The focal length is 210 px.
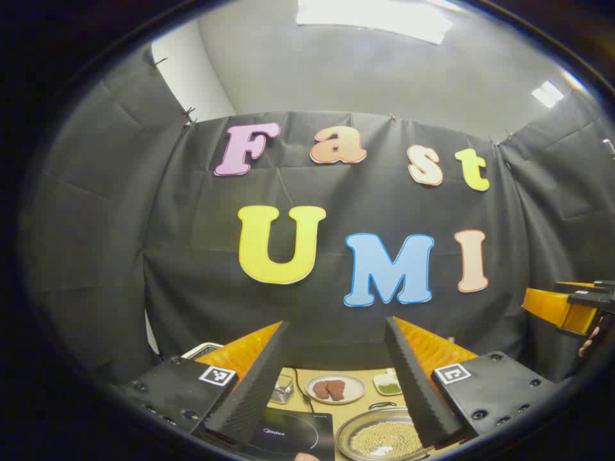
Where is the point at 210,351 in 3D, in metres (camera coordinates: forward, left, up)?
(0.546, 0.365, -0.479)

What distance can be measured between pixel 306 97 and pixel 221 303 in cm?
223.3

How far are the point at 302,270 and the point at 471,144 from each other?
1250mm

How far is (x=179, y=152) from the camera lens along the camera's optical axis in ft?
2.971

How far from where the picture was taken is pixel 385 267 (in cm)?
74.5

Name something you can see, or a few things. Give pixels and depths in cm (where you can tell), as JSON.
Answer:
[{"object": "glass", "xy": [284, 388]}, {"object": "meat plate", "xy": [335, 388], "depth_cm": 52.8}, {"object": "induction cooktop", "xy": [291, 433]}]

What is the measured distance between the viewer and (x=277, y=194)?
0.849m

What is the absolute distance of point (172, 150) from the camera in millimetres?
899

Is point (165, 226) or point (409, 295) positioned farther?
point (165, 226)

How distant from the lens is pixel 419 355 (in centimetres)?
7.5

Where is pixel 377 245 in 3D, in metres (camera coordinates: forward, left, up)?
(0.762, -0.272, -0.067)

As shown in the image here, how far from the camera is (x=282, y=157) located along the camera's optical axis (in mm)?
890

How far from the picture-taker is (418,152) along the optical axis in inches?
33.24

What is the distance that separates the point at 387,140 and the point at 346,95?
1.341m

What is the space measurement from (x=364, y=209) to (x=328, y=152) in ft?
1.184

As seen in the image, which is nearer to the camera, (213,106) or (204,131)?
(204,131)

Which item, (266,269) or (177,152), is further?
(177,152)

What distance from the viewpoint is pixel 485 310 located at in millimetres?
639
